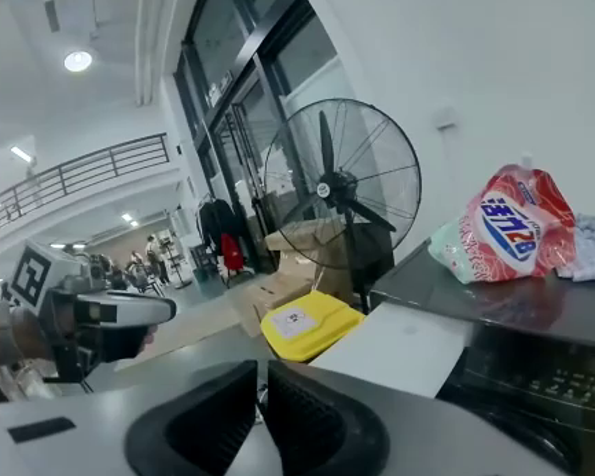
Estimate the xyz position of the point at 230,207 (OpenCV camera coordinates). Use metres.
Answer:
(-1.083, -0.521, 3.257)

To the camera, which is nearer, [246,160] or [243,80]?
[243,80]

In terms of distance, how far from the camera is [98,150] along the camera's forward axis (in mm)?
3158

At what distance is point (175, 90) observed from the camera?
3.447m

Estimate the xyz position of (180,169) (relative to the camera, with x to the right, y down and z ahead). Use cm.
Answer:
(-260.6, -162.4, 420.9)

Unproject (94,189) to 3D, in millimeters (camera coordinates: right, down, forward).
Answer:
(-4237, -1193, 3151)

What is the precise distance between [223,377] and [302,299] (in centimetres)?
100.4

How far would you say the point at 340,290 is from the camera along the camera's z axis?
5.153 feet

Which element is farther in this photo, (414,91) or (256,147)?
(256,147)

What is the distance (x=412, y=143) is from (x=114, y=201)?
514.6 cm

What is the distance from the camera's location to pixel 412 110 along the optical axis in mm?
835

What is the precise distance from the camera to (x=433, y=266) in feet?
1.409

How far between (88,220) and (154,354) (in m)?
3.791

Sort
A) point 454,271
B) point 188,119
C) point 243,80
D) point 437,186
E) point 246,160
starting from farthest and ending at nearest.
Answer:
point 188,119 > point 246,160 > point 243,80 > point 437,186 > point 454,271

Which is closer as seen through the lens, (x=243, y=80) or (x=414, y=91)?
(x=414, y=91)

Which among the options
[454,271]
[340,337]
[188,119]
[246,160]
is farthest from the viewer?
[188,119]

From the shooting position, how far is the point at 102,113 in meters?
3.142

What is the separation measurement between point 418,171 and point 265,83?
1783mm

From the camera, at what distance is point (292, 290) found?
135.2cm

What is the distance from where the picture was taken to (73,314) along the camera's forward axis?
12.3cm

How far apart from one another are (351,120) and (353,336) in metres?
0.836

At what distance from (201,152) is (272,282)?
11.037 feet

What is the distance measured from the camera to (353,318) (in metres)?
0.809
